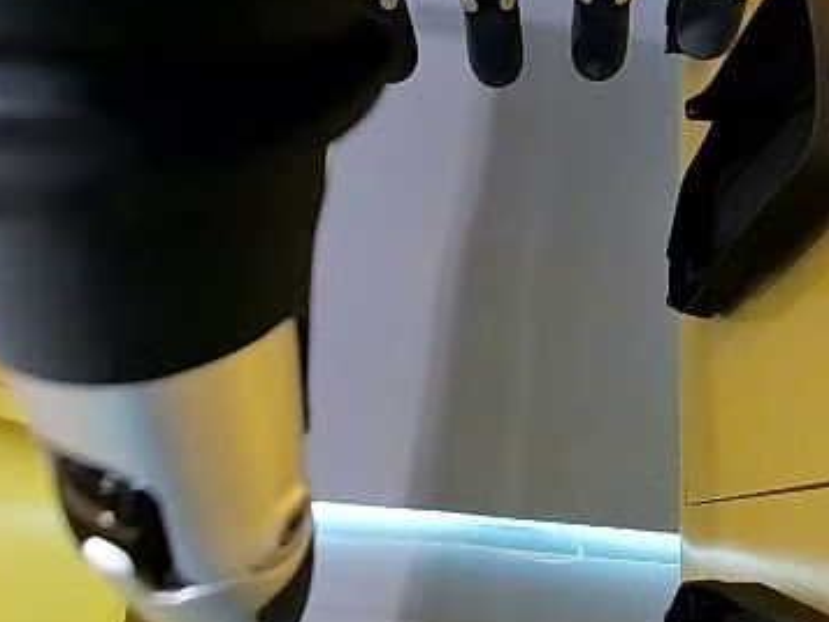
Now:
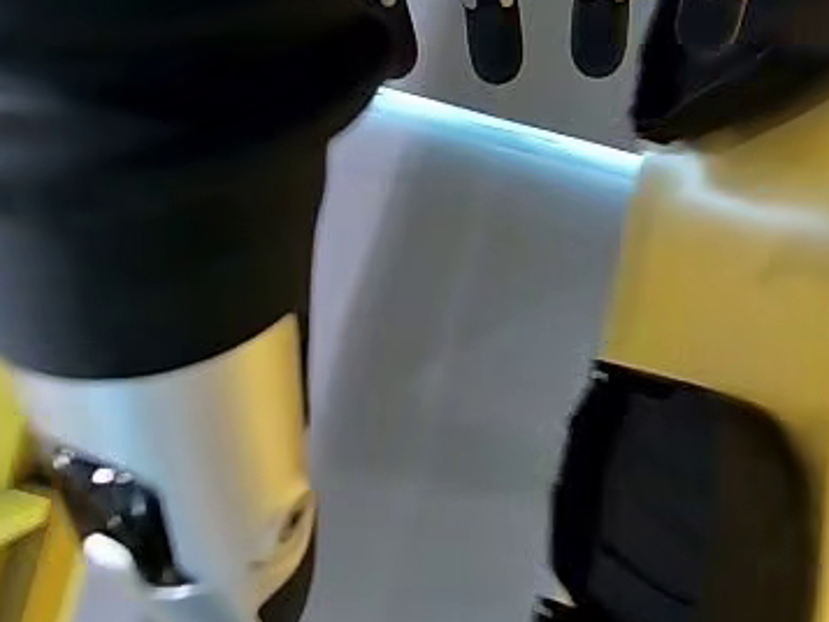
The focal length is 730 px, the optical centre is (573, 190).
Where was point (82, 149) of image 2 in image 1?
on the gripper
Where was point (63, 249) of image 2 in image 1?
on the gripper
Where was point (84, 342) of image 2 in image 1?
on the gripper
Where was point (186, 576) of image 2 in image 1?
on the gripper
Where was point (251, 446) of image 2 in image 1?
on the gripper
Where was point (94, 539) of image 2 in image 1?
on the gripper
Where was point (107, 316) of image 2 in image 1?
on the gripper
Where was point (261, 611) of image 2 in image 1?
on the gripper
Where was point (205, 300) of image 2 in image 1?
on the gripper
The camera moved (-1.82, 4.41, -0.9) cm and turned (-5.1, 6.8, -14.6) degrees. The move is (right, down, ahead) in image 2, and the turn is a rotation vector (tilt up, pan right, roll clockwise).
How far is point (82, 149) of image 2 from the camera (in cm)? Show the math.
Match in image 1: it moves with the camera, so can't triangulate
Estimated depth ≈ 5.1 cm
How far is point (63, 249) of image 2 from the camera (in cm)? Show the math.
Match in image 1: it moves with the camera, so can't triangulate
Estimated depth ≈ 5.6 cm
